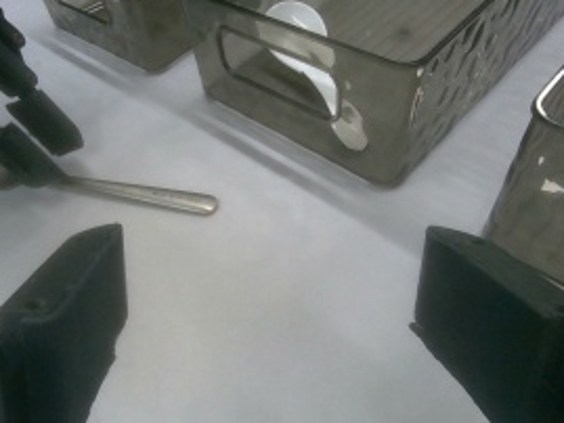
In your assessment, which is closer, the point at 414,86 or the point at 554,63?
the point at 414,86

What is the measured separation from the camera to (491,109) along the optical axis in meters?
0.28

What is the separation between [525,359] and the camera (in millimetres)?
74

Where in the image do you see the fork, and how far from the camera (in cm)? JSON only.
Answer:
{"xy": [89, 185], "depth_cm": 26.2}

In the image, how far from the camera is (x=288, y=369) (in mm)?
190

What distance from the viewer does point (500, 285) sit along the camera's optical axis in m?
0.08

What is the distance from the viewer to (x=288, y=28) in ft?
0.70

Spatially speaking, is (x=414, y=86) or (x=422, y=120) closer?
(x=414, y=86)

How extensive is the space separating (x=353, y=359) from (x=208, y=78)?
193 mm

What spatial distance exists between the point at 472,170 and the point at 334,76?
0.309 ft

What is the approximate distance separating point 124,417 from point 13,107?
183 millimetres

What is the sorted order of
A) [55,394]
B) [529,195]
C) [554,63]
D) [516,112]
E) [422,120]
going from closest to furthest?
1. [55,394]
2. [529,195]
3. [422,120]
4. [516,112]
5. [554,63]

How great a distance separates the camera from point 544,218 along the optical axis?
0.620 feet

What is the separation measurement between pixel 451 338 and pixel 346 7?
12.80 inches

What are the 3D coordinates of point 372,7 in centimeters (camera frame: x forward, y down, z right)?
(35.8, -15.5, 6.7)

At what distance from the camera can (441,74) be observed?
0.689ft

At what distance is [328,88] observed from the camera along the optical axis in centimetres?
27.3

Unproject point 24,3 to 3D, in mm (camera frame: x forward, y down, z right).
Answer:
(424, -206, -253)
